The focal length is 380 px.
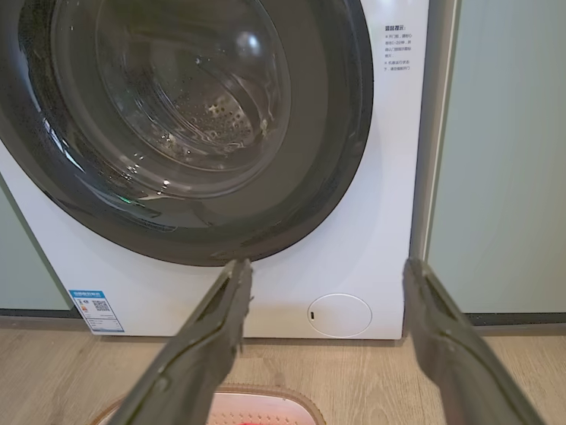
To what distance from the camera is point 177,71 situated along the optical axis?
19.11 inches

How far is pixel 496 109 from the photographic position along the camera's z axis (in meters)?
0.439

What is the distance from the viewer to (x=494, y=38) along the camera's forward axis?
40.1 cm

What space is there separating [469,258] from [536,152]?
0.615 feet

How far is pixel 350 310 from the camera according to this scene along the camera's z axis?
0.633 meters

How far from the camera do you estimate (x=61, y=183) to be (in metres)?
0.544

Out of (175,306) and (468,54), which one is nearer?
(468,54)

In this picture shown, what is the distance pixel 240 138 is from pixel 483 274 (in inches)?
16.94

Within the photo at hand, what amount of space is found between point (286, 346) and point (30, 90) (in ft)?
1.842

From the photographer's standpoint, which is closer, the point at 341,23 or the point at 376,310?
the point at 341,23

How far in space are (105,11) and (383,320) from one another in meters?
0.598

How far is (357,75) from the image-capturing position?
395mm

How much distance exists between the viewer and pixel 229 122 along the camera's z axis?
19.99 inches

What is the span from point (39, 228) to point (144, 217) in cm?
20.2

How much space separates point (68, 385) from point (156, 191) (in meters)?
0.425

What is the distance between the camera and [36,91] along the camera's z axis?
493 mm

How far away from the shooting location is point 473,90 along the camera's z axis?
432mm

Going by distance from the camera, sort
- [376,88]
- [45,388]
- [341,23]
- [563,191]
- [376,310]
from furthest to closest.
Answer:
[45,388] → [376,310] → [563,191] → [376,88] → [341,23]

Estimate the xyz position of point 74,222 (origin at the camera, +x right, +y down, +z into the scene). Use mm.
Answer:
(-321, 15, 612)

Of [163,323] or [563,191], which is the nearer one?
[563,191]

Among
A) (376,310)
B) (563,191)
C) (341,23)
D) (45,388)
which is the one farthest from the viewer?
(45,388)

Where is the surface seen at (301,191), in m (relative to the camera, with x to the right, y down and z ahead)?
(0.023, -0.027, 0.482)

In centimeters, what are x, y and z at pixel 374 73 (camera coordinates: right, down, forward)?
(10.5, -16.1, 42.4)
